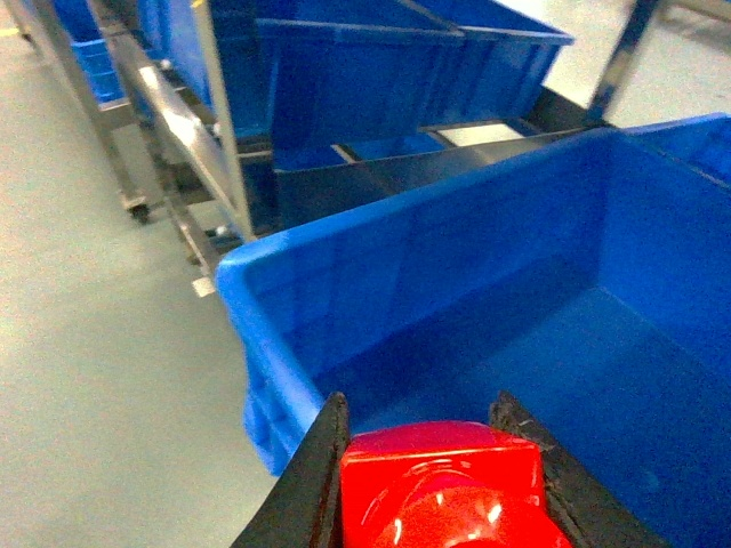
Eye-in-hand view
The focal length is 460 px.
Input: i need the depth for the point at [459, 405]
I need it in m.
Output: 0.398 m
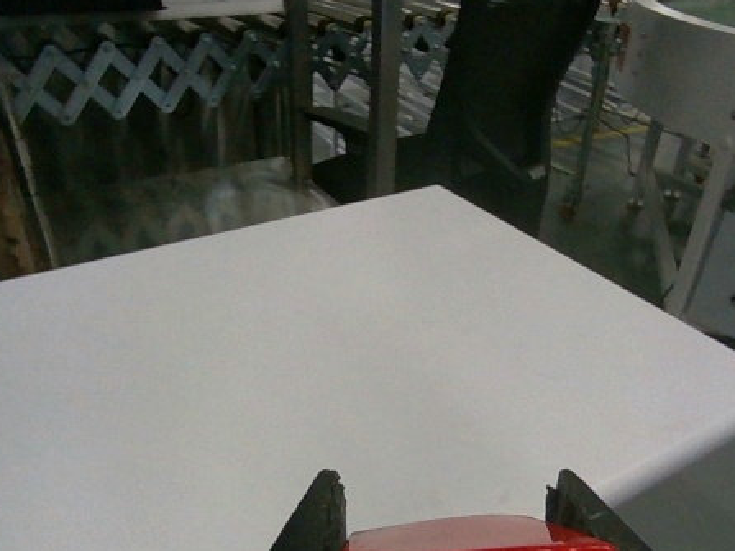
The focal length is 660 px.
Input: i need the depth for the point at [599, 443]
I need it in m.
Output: 0.458 m
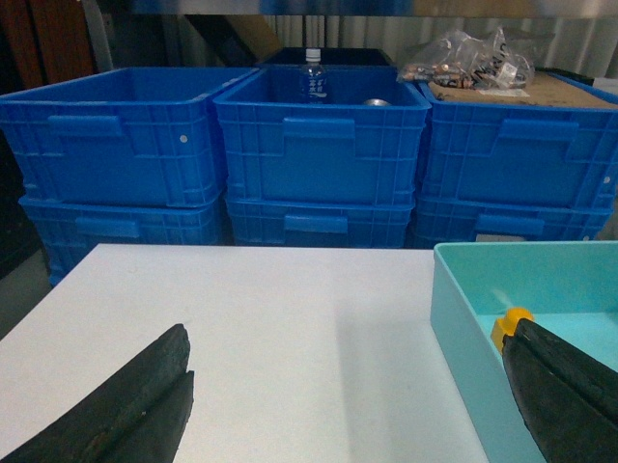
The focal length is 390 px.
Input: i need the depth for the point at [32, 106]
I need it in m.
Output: 0.540 m
